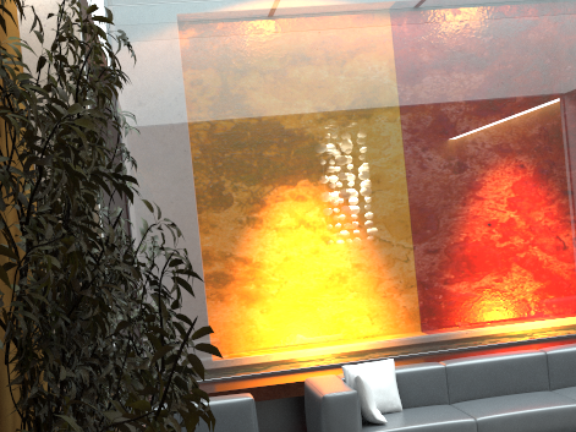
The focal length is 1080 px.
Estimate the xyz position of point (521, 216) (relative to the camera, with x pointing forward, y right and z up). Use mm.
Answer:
(8793, 1919, 2)

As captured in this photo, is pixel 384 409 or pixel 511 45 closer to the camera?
pixel 384 409

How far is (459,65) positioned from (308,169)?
59.1 inches

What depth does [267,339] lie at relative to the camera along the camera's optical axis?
854 centimetres

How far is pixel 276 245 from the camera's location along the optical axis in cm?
857

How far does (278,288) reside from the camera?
8.56 metres

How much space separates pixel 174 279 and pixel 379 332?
236 inches

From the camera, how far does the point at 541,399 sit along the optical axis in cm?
725

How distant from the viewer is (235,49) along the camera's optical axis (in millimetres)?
8574

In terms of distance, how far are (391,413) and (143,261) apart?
2.33 metres

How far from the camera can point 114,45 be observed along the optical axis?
8474mm

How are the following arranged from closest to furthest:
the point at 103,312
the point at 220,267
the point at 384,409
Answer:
the point at 103,312, the point at 384,409, the point at 220,267

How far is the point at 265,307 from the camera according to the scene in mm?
8546

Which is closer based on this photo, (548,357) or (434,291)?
(548,357)

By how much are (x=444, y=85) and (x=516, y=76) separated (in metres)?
0.62

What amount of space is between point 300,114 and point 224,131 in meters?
0.61

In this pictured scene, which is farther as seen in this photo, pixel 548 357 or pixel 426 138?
pixel 426 138

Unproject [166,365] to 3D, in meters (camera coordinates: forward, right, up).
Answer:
(3.16, -0.35, -0.43)

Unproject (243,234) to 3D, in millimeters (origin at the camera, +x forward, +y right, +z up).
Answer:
(8539, -338, -145)

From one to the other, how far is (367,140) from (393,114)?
0.30 meters

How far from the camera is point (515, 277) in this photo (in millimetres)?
8774

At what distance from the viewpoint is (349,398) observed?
22.3ft

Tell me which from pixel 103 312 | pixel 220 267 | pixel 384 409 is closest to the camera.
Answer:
pixel 103 312
